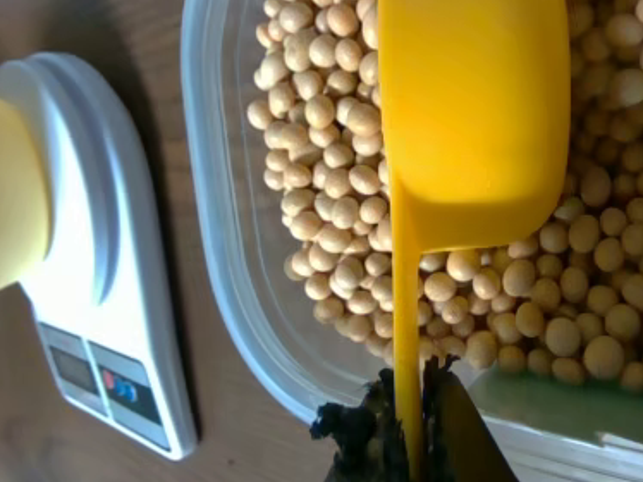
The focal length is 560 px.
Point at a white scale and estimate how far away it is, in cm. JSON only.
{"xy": [98, 286], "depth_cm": 27.9}
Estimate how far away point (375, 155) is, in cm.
12.4
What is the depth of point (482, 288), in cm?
11.5
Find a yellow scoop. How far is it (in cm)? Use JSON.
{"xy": [471, 4], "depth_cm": 8.5}
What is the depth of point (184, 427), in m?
0.294
